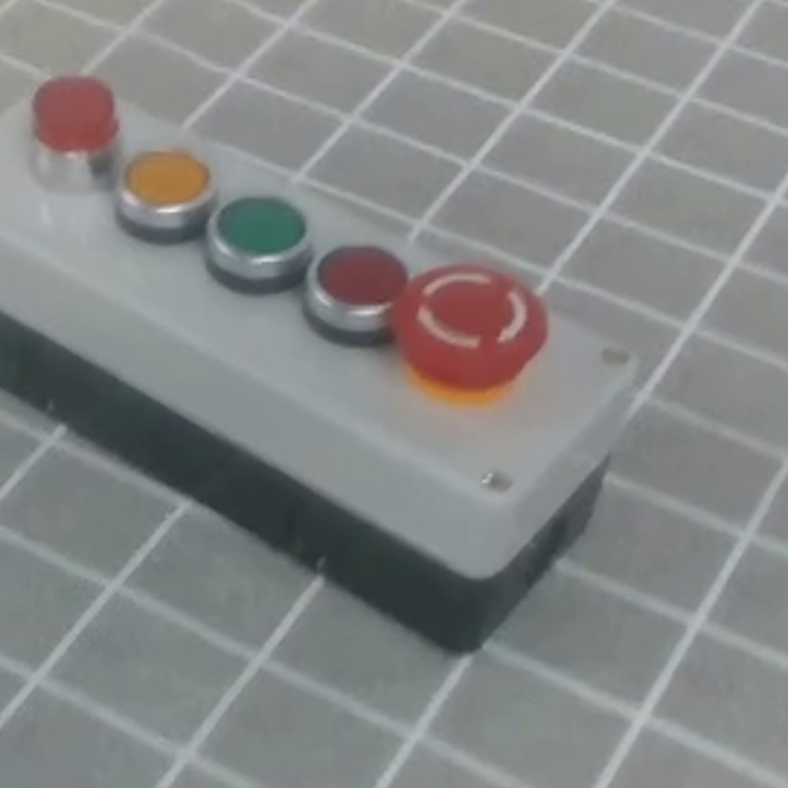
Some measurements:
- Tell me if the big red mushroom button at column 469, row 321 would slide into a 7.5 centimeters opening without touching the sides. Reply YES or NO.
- YES
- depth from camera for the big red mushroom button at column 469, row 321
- 44.8 centimeters.
